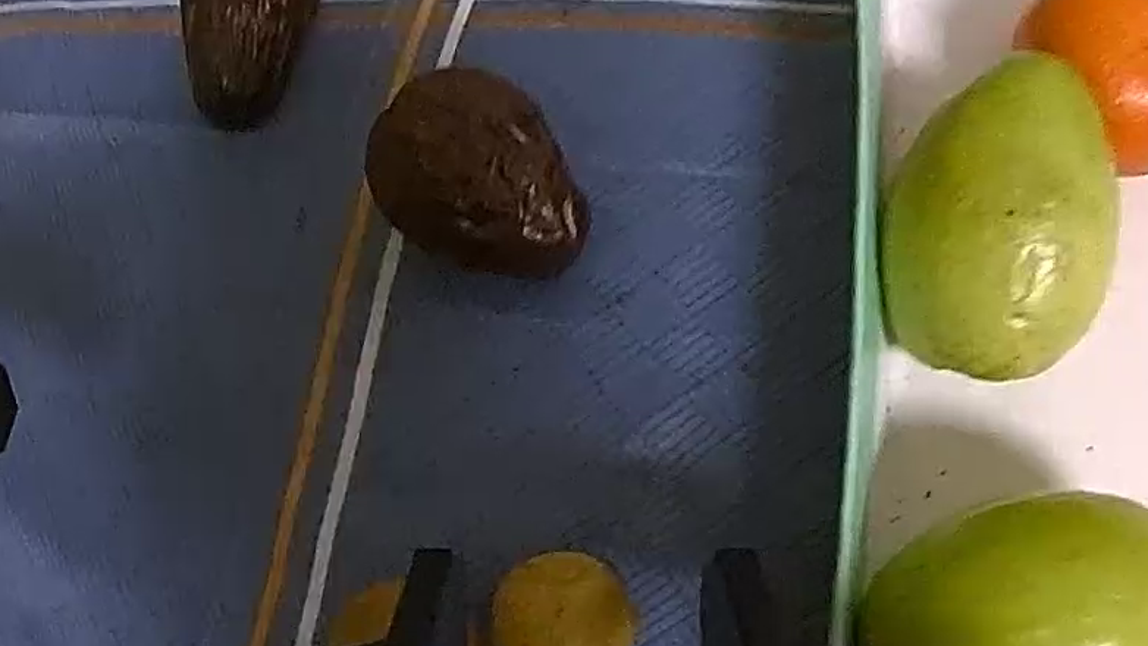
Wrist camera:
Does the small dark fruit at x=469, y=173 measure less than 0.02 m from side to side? no
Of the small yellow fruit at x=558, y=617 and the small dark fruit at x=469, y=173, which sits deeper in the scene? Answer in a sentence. My answer is the small dark fruit.
